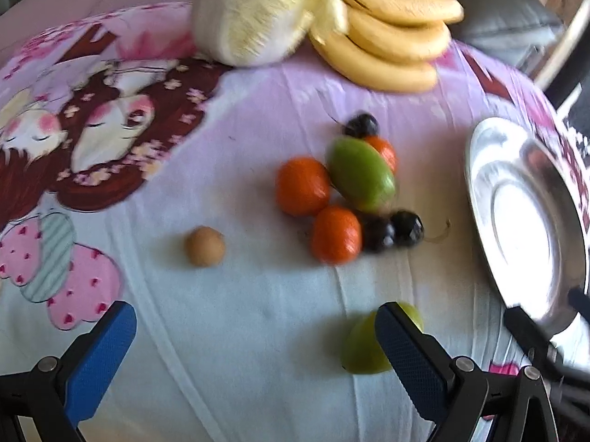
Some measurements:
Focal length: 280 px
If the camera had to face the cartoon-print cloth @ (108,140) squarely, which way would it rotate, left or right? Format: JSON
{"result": "left"}
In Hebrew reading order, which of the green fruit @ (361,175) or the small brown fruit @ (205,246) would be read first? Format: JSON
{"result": "the green fruit"}
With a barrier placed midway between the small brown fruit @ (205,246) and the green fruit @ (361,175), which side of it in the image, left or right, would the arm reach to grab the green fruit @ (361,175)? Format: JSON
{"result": "right"}
